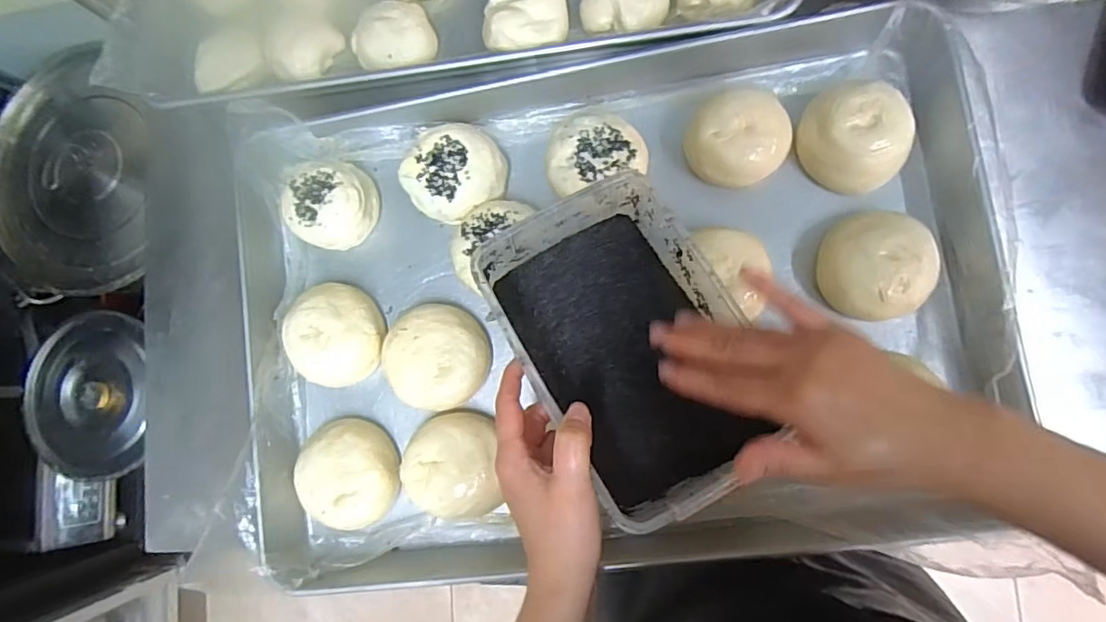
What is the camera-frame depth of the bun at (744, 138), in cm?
46.3
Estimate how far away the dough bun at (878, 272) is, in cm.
43.7
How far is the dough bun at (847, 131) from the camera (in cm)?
45.0
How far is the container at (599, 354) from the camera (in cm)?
39.1
